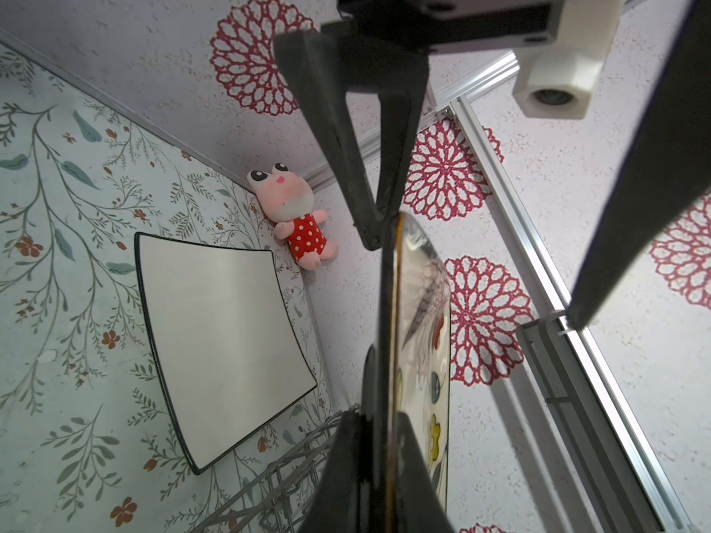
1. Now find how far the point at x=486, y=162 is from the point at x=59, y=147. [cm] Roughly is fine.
About 57 centimetres apart.
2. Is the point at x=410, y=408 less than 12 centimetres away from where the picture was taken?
yes
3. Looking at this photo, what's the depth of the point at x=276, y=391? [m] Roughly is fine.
It's roughly 0.39 metres from the lens.
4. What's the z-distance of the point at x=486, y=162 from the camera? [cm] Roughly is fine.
Estimated at 52 centimetres.
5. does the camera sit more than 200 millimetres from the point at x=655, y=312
yes
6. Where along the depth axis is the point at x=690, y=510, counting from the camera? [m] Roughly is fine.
The camera is 0.35 metres from the point at x=690, y=510.
